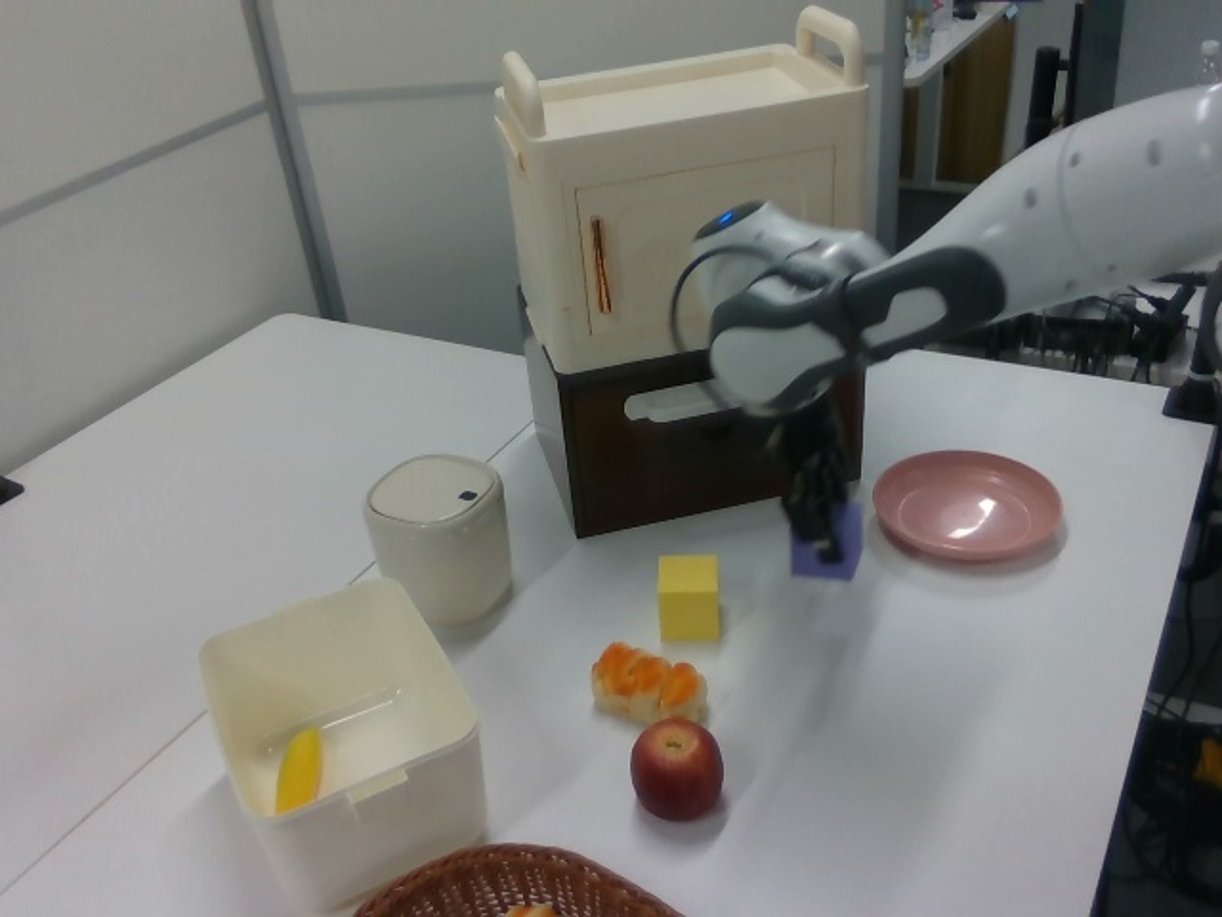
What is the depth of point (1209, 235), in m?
0.675
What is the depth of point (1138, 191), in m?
0.680
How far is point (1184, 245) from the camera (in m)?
0.686
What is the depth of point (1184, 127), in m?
0.662
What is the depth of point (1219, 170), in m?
0.650
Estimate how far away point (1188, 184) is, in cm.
66.1
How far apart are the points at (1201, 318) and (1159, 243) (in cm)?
7.0
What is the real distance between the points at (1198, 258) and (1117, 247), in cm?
4.6
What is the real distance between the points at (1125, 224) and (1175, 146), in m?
0.051
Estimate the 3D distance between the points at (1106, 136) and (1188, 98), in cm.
4.7
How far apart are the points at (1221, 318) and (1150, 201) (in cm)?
9.5
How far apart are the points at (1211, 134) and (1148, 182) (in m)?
0.040
